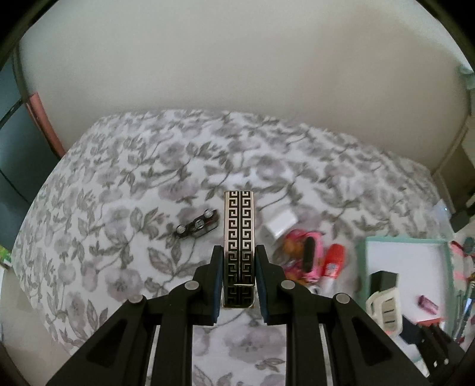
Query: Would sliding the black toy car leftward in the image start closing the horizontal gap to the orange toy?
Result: no
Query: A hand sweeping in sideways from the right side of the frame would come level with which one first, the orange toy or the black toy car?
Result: the orange toy
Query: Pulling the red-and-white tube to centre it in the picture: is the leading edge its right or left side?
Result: left
